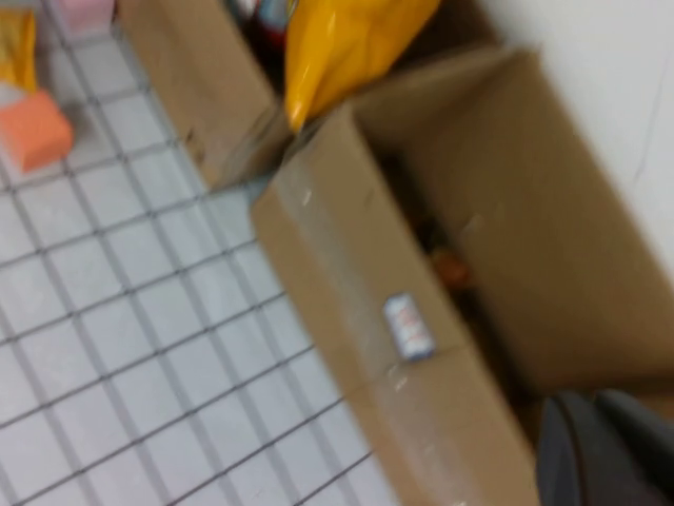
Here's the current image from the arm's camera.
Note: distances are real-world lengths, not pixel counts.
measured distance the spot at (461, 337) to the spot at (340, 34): 0.17 metres
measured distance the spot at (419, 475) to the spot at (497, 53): 0.29 metres
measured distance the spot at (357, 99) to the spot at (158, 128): 0.19 metres
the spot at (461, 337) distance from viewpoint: 0.33 metres
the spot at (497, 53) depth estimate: 0.45 metres
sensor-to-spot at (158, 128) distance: 0.49 metres
